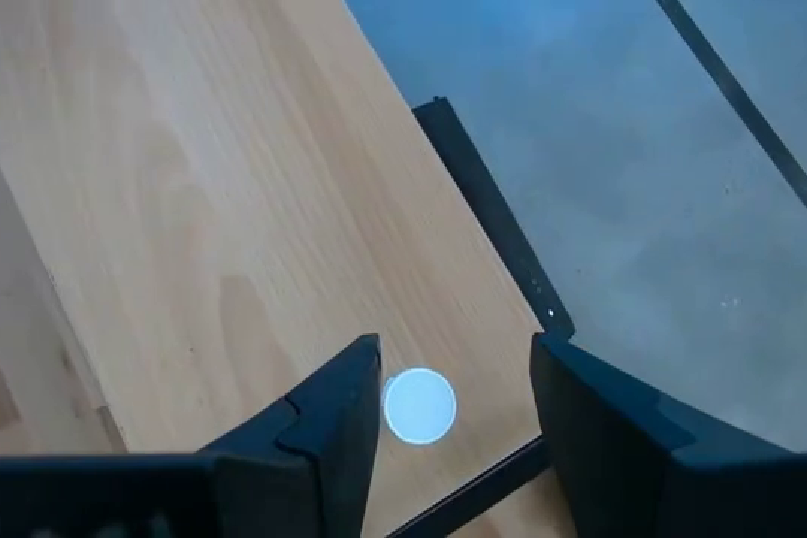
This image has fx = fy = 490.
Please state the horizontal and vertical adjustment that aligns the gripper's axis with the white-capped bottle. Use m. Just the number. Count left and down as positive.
[+0.010, +0.049]
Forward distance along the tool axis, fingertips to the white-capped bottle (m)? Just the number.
0.047
